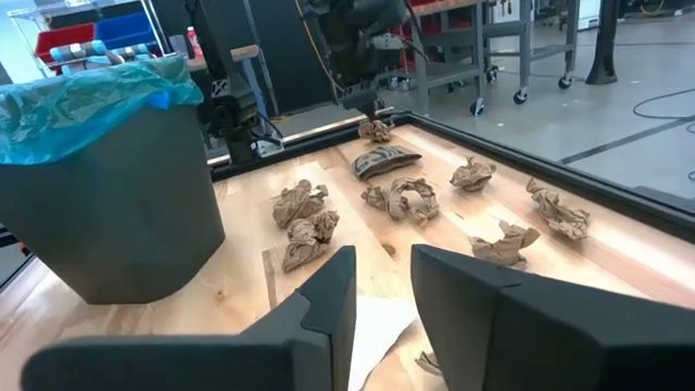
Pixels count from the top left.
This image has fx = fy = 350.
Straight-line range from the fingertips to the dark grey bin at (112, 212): 0.324 metres.
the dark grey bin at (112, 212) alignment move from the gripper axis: 0.236 metres left, 0.073 metres down.
